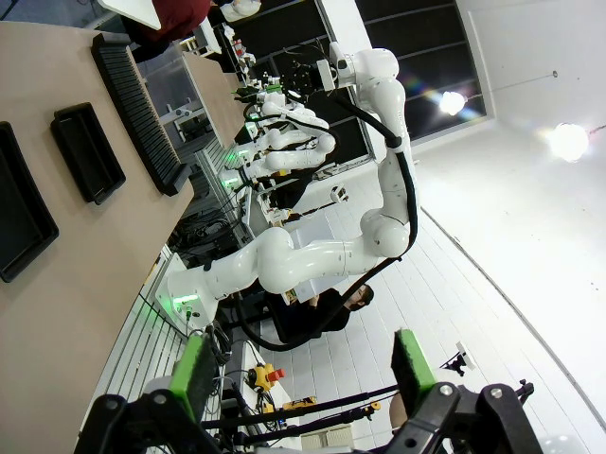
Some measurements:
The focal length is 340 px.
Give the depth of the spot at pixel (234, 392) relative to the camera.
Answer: Around 1.02 metres.
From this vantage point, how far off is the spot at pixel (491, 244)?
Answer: About 2.72 metres.
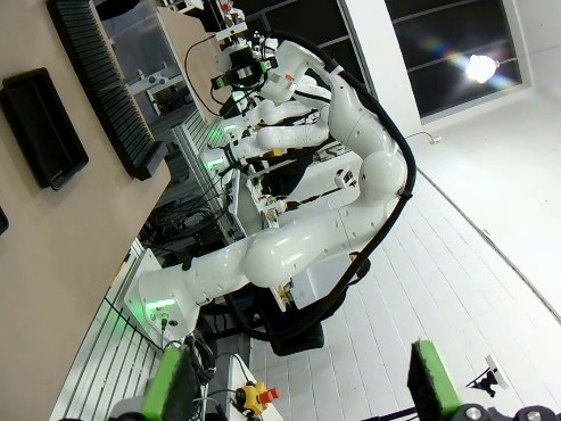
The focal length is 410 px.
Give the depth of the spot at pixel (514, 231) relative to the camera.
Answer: Around 2.75 metres.
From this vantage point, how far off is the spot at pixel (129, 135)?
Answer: About 0.89 metres.
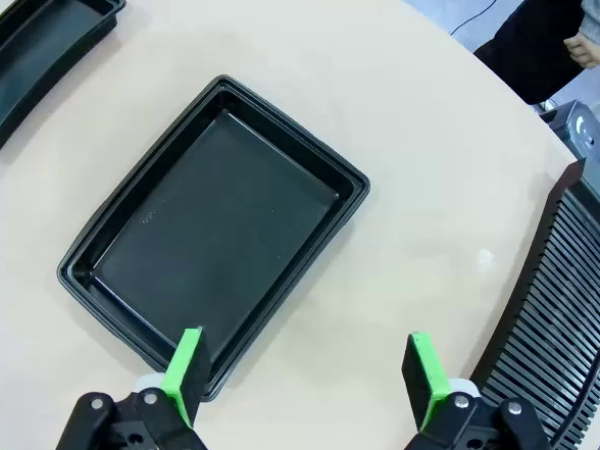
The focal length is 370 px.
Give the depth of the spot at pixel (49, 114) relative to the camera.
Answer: Around 0.26 metres.
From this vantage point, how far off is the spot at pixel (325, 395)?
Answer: About 0.25 metres.
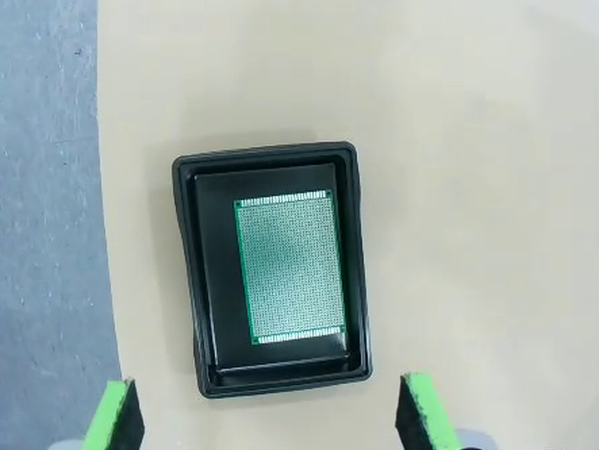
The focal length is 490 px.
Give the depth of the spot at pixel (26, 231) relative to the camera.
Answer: Around 1.19 metres.
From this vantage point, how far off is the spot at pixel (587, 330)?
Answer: About 0.44 metres.
